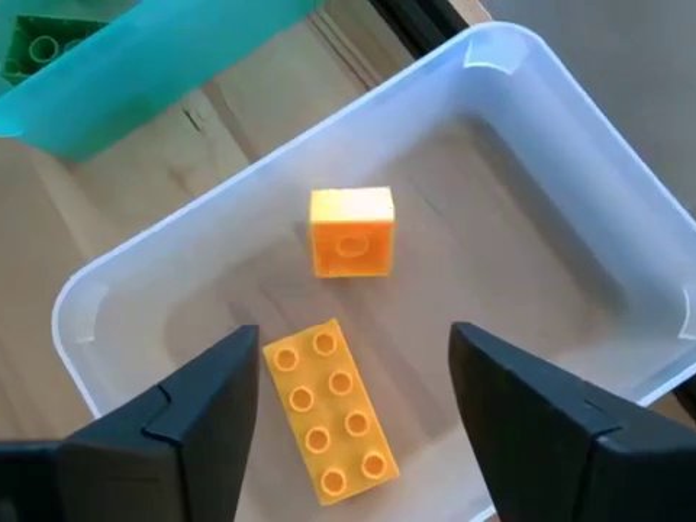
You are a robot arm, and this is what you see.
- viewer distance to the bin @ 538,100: 20 cm
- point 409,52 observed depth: 23 cm
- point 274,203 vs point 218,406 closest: point 218,406
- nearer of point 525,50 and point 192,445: point 192,445
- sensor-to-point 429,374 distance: 20 cm
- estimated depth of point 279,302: 21 cm
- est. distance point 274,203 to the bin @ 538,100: 12 cm
